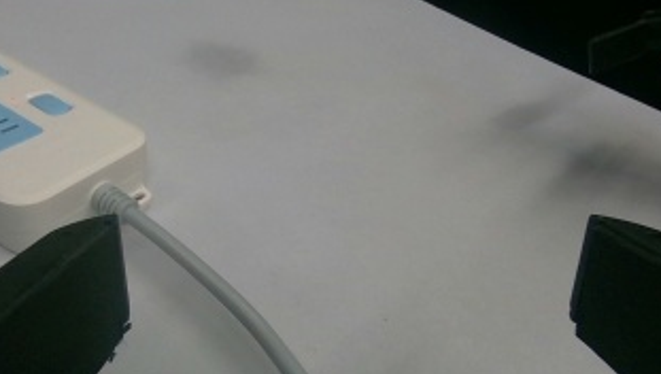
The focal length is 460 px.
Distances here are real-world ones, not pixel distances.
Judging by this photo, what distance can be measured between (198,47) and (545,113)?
1.022 feet

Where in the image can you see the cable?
[234,304]

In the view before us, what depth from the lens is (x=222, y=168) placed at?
25.1 centimetres

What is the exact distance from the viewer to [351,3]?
21.39 inches

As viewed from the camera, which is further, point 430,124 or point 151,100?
point 430,124

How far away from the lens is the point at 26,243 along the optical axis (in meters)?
0.17

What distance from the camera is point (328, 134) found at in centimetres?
30.8

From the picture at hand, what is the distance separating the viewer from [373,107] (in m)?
0.36

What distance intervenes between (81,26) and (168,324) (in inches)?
10.57

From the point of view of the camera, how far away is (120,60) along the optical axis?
12.25 inches

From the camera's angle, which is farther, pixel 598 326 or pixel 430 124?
pixel 430 124

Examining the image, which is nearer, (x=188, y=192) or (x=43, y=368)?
(x=43, y=368)

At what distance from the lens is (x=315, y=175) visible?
269 mm

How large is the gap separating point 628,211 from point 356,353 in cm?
25.6

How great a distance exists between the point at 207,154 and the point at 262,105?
0.07 m

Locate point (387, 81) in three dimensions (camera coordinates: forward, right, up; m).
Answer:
(0.399, 0.048, 0.089)

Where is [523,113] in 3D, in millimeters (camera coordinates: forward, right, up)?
(421, 172, 65)

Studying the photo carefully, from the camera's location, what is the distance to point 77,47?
309mm
